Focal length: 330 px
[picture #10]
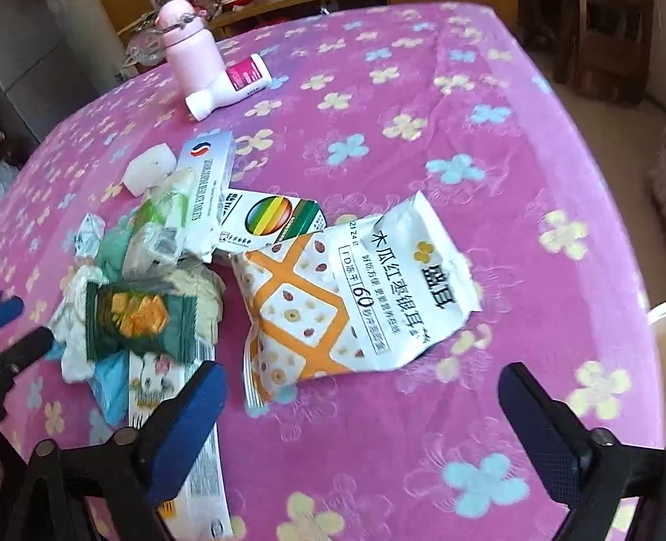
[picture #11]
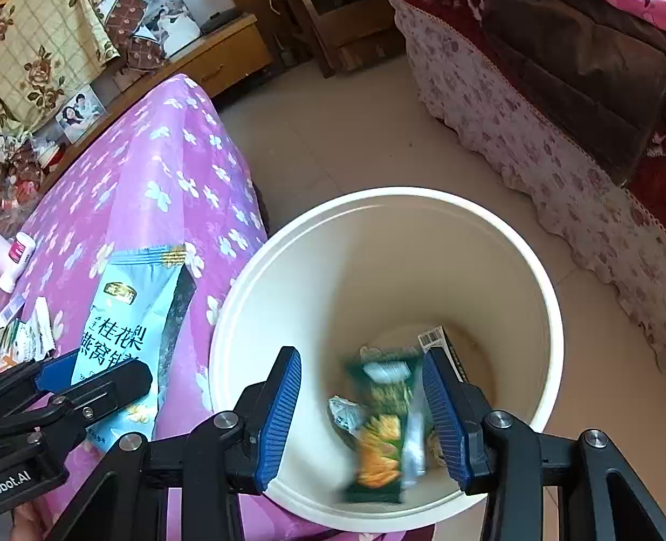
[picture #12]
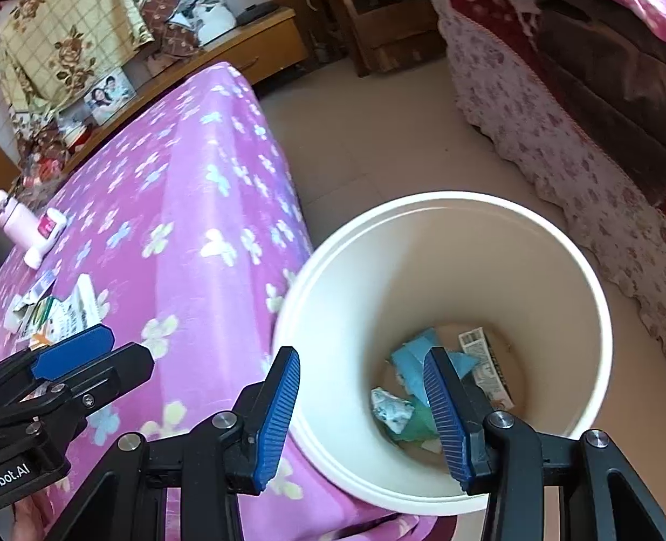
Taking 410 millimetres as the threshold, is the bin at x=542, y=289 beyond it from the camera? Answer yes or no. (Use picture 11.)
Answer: no
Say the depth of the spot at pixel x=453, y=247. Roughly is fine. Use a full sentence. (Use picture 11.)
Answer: The camera sees the spot at pixel x=453, y=247 at a depth of 279 millimetres.
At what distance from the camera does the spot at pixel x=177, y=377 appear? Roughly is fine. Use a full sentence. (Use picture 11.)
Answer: By my estimate, the spot at pixel x=177, y=377 is 195 millimetres from the camera.
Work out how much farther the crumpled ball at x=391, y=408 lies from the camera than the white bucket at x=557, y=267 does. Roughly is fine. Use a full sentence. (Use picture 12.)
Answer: The camera's distance to the crumpled ball at x=391, y=408 is greater than its distance to the white bucket at x=557, y=267 by 157 millimetres.
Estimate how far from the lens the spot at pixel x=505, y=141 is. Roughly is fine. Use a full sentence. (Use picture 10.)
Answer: The camera sees the spot at pixel x=505, y=141 at a depth of 242 millimetres.
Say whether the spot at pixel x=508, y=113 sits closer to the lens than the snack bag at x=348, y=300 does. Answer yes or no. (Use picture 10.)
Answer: no
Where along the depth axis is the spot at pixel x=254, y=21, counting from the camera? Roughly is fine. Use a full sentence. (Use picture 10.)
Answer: Relative to the camera, the spot at pixel x=254, y=21 sits at a depth of 1169 millimetres.
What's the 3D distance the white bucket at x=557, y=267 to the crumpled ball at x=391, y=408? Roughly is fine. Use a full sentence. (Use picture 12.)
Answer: The 3D distance between the white bucket at x=557, y=267 and the crumpled ball at x=391, y=408 comes to 262 millimetres.
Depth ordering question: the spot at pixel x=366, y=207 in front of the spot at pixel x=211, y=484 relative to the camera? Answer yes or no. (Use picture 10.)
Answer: no
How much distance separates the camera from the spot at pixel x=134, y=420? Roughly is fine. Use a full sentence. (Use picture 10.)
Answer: The spot at pixel x=134, y=420 lies at roughly 146 millimetres from the camera.
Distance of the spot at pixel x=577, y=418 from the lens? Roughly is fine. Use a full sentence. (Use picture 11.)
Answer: The range from the camera to the spot at pixel x=577, y=418 is 393 millimetres.
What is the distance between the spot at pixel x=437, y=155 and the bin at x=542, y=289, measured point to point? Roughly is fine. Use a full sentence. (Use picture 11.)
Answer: The distance of the spot at pixel x=437, y=155 from the bin at x=542, y=289 is about 687 millimetres.
